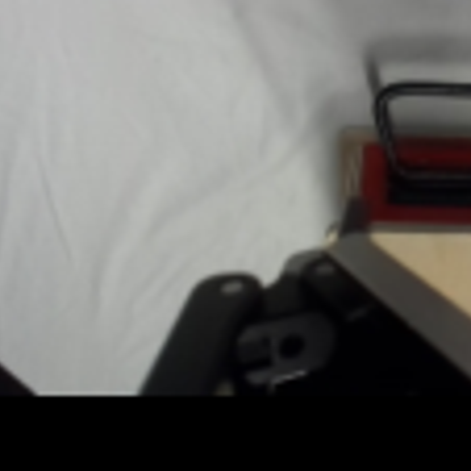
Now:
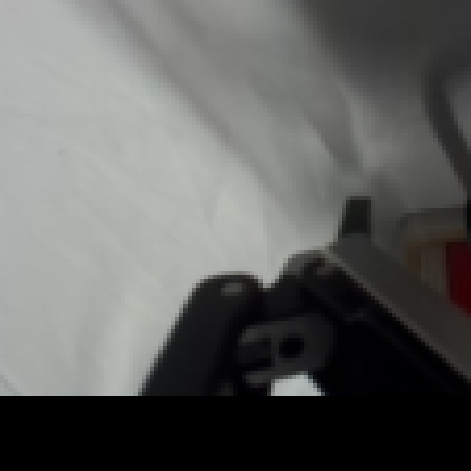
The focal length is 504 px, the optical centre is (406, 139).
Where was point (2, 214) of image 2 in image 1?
[108, 94]
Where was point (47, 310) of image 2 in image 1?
[110, 166]
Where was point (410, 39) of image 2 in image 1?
[358, 24]
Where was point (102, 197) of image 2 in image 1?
[171, 91]
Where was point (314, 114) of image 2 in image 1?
[303, 58]
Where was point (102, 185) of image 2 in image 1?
[174, 83]
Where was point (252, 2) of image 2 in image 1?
out of view
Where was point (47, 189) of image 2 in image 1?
[141, 81]
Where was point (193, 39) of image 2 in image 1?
[249, 8]
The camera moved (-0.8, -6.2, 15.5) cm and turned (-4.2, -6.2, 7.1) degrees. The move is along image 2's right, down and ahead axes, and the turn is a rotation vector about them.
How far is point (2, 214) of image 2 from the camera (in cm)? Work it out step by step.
Same point in image 1: (108, 94)
Lens distortion: small
With the camera's turn undone = (108, 94) rotated by (4.2, 6.2, -7.1) degrees = (170, 92)
Disparity in x = 170 - 2 = 168 px
Pixels from centre = 170 - 406 = -236 px
Depth = (focal length · move right - pixels from centre · move ahead) / disparity = (504 · (-0.8) - (-236) · 15.5) / 168 = (-403.2 - (-3658)) / 168 = 3254.8 / 168 = 19.4 cm
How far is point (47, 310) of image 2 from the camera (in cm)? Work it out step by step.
Same point in image 1: (110, 166)
Lens distortion: small
With the camera's turn undone = (110, 166) rotated by (4.2, 6.2, -7.1) degrees = (183, 160)
Disparity in y = 160 - 310 = -150 px
Pixels from centre = 160 - 139 = 21 px
Depth = (focal length · move down - pixels from centre · move ahead) / disparity = (504 · (-6.2) - 21 · 15.5) / (-150) = (-3124.8 - 325.5) / (-150) = -3450.3 / (-150) = 23.0 cm
